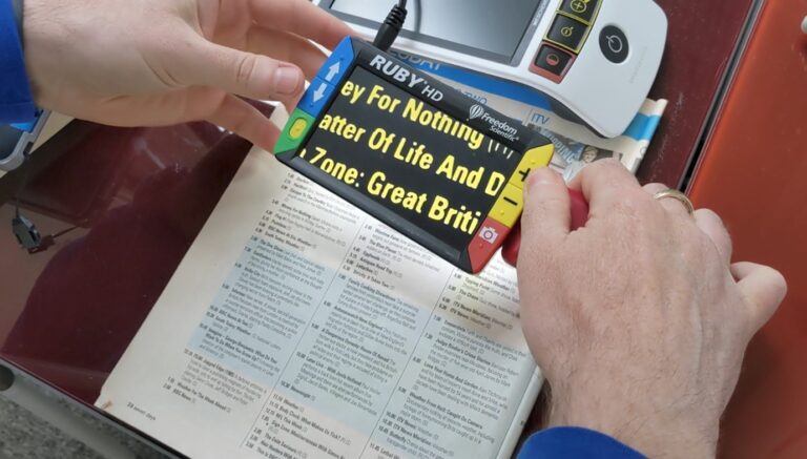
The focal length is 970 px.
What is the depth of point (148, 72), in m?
0.502
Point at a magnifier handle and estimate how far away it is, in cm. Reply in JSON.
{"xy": [576, 224], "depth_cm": 47.0}
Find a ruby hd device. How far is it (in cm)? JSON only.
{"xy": [413, 153], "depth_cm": 49.5}
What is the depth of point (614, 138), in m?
0.547
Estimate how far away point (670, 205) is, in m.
0.472
